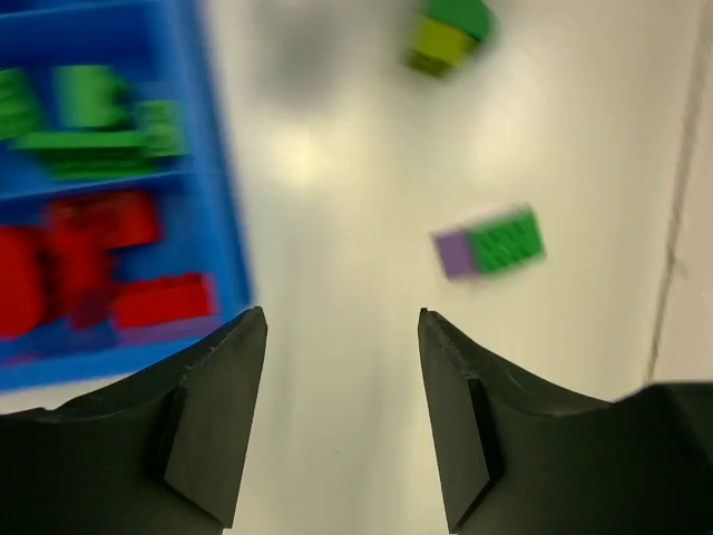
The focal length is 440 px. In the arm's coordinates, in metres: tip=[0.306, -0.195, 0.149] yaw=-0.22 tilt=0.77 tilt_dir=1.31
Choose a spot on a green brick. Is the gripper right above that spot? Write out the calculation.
Green brick: pixel (506, 242)
Where the gripper would land: (339, 274)
Error right in the image ≈ 0.102 m
Error up in the image ≈ 0.022 m
Image right, in the arm's axes = (cos(yaw), sin(yaw)) = (cos(-0.22), sin(-0.22)) = (0.976, -0.218)
Image up, in the arm's axes = (-sin(yaw), cos(yaw)) = (0.218, 0.976)
Move = error right * image right + error up * image up = 0.102 * (0.976, -0.218) + 0.022 * (0.218, 0.976) = (0.104, -0.001) m
New position = tip + move = (0.306, -0.195) + (0.104, -0.001) = (0.410, -0.196) m
Length of the move = sqrt(0.104^2 + (-0.001)^2) = 0.104 m
Lined up (within 0.02 m)? 0.104 >= 0.02, so no
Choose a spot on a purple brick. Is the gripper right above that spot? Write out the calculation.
Purple brick: pixel (451, 244)
Where the gripper would land: (339, 274)
Error right in the image ≈ 0.076 m
Error up in the image ≈ 0.019 m
Image right, in the arm's axes = (cos(yaw), sin(yaw)) = (cos(-0.22), sin(-0.22)) = (0.976, -0.218)
Image up, in the arm's axes = (-sin(yaw), cos(yaw)) = (0.218, 0.976)
Move = error right * image right + error up * image up = 0.076 * (0.976, -0.218) + 0.019 * (0.218, 0.976) = (0.078, 0.002) m
New position = tip + move = (0.306, -0.195) + (0.078, 0.002) = (0.384, -0.193) m
Length of the move = sqrt(0.078^2 + 0.002^2) = 0.078 m
Lined up (within 0.02 m)? 0.078 >= 0.02, so no
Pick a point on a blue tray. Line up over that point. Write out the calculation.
Blue tray: pixel (46, 25)
Where the gripper would land: (339, 274)
Error right in the image ≈ -0.148 m
Error up in the image ≈ 0.135 m
Image right, in the arm's axes = (cos(yaw), sin(yaw)) = (cos(-0.22), sin(-0.22)) = (0.976, -0.218)
Image up, in the arm's axes = (-sin(yaw), cos(yaw)) = (0.218, 0.976)
Move = error right * image right + error up * image up = -0.148 * (0.976, -0.218) + 0.135 * (0.218, 0.976) = (-0.115, 0.164) m
New position = tip + move = (0.306, -0.195) + (-0.115, 0.164) = (0.191, -0.031) m
Length of the move = sqrt((-0.115)^2 + 0.164^2) = 0.200 m
Lined up to begin with (within 0.02 m)? 0.200 >= 0.02, so no
